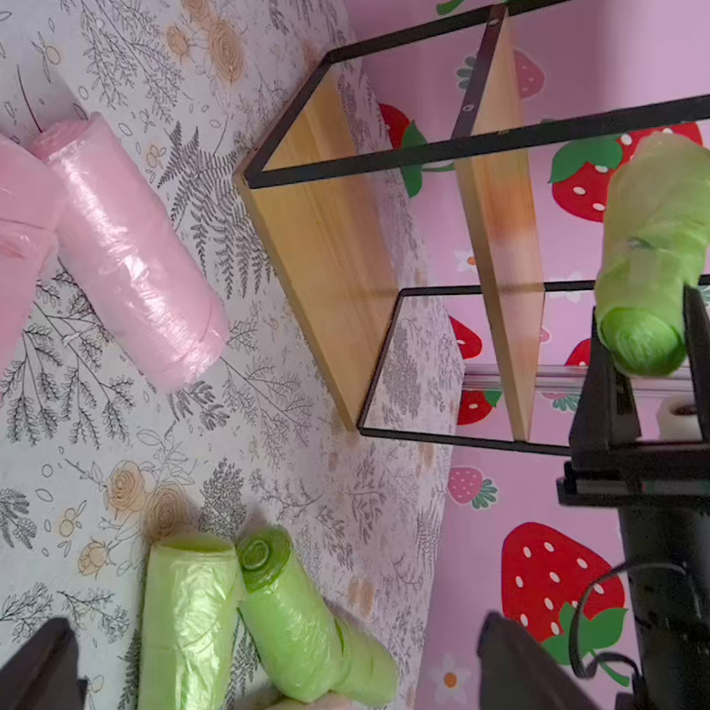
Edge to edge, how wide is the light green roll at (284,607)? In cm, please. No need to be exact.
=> 6 cm
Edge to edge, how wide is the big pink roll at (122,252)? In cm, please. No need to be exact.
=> 5 cm
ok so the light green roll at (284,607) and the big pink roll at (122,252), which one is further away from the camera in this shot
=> The light green roll
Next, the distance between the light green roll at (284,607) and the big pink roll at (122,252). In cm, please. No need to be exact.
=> 25 cm
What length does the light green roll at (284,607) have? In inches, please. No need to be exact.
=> 5 in
